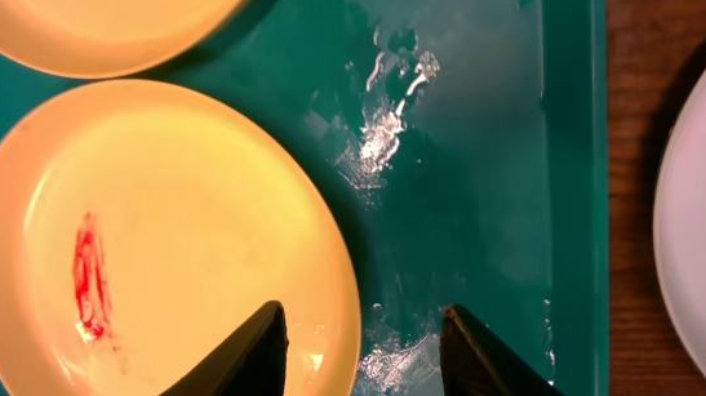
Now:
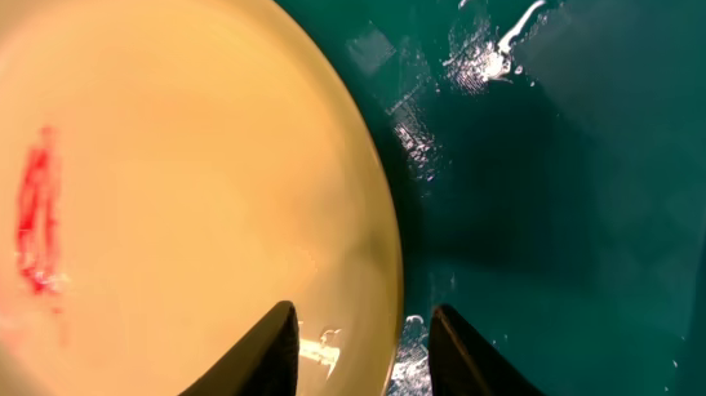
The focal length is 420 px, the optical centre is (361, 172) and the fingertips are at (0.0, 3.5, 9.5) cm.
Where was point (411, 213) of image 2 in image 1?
[360, 234]
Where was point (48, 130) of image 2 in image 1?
[89, 216]
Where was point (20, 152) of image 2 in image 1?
[71, 235]
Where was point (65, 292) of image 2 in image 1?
[119, 333]
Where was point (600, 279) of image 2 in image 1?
[491, 257]
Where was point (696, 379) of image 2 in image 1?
[560, 309]
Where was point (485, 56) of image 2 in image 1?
[389, 121]
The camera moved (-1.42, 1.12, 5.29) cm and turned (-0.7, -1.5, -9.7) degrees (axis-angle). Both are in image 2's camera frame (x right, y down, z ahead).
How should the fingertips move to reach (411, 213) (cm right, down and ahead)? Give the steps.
In image 1: (360, 234)
Lens distortion: small
Corrected for the turn = (360, 234) rotated by (0.7, 1.5, 9.7) degrees = (361, 229)
Shift in x = 361 − 411 = -50 px
Pixels from centre = 361 − 361 = 0 px
Depth = (focal length × move right − pixels from centre × move ahead) ÷ shift = (420 × (-1.42) − 0 × 5.29) ÷ (-50) = (-596.4 − 0) ÷ (-50) = -596.4 ÷ (-50) = 11.9 cm
Right of the camera = (x − centre x) × depth ÷ focal length = (411 − 361) × 11.9 ÷ 420 = 1.4 cm
Down from the camera = (y − centre y) × depth ÷ focal length = (213 − 172) × 11.9 ÷ 420 = 1.2 cm
From the fingertips = (right, down, depth) − fingertips = (1.4, 1.2, 11.9) − (0.0, 3.5, 9.5) = (1.4, -2.3, 2.4) cm
If I closed now, would that point be between the fingertips? no
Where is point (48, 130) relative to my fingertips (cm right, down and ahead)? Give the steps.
In image 1: (89, 216)
Lens distortion: small
Corrected for the turn = (89, 216) rotated by (0.7, 1.5, 9.7) degrees = (101, 165)
Shift in x = 101 − 48 = 53 px
Pixels from centre = 101 − 361 = -260 px
Depth = (focal length × move right − pixels from centre × move ahead) ÷ shift = (420 × (-1.42) − (-260) × 5.29) ÷ 53 = (-596.4 − (-1375.4)) ÷ 53 = 779 ÷ 53 = 14.7 cm
Right of the camera ≈ -11.1 cm
Down from the camera ≈ -1.5 cm
From the fingertips = (right, down, depth) − fingertips = (-11.1, -1.5, 14.7) − (0.0, 3.5, 9.5) = (-11.1, -5.0, 5.2) cm
If I closed now, would that point be between the fingertips? no
